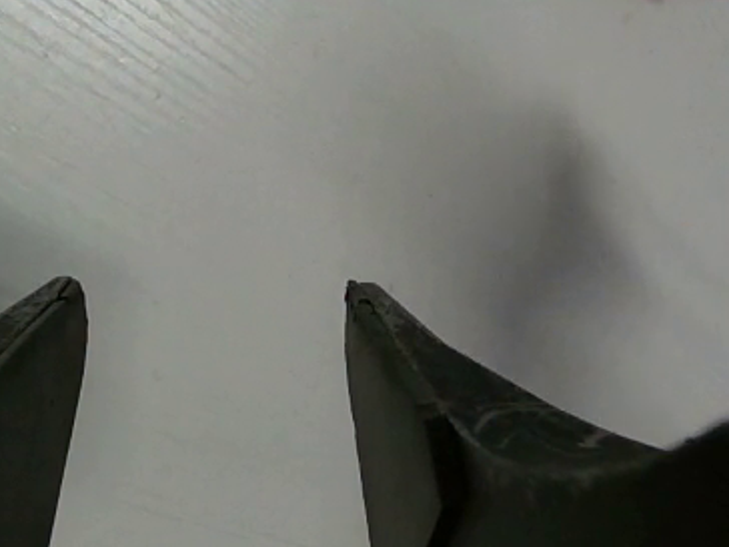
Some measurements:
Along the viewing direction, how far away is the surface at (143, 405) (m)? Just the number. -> 0.261
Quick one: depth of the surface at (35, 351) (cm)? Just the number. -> 10.8
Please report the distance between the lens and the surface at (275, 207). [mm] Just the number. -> 267
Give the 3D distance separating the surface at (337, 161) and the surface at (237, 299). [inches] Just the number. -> 2.4
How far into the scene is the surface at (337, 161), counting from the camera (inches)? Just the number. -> 10.9
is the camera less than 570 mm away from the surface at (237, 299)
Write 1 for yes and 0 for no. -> 1
